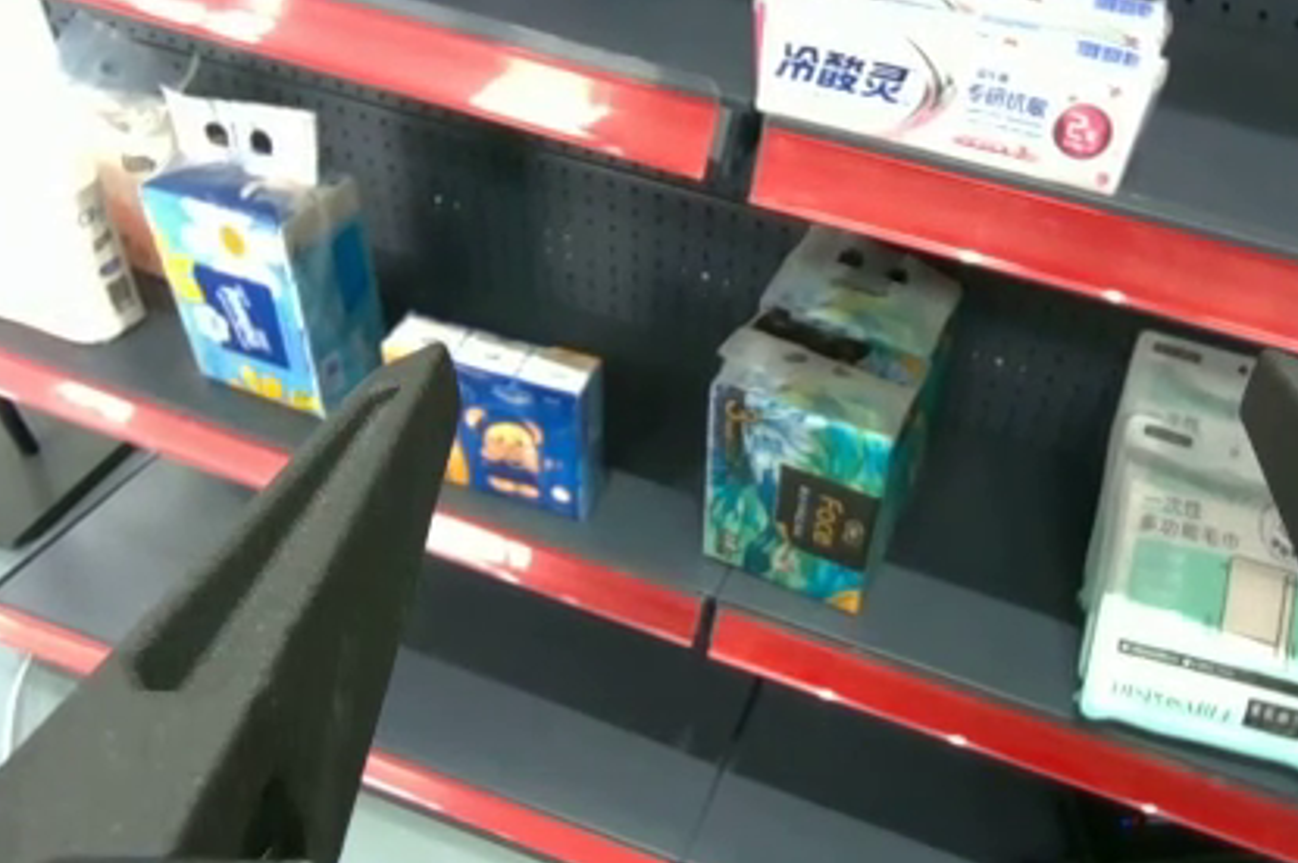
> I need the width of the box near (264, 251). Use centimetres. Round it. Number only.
15
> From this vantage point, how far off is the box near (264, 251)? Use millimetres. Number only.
755
